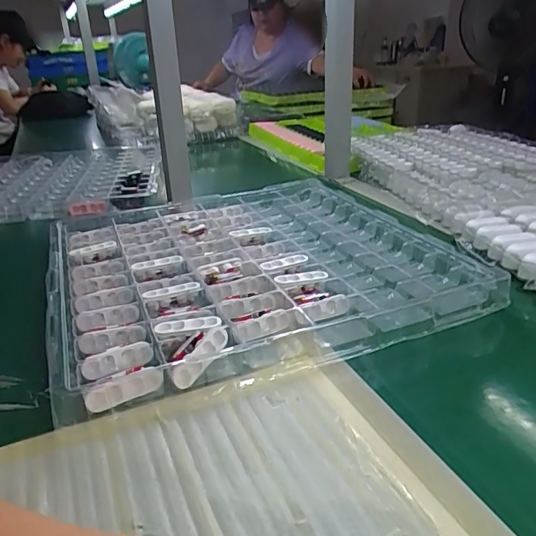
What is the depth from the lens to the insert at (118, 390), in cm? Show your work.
Edges: (84, 404), (163, 373)
Physical size parallel to the image plane ≈ 7.1 cm
Size in pixels = sqrt((163 - 84)^2 + (404 - 373)^2) = 85 px
Focal length ≈ 490 px
Depth = focal length * physical size / size in pixels = 490 * 7.1 / 85 = 40.9 cm
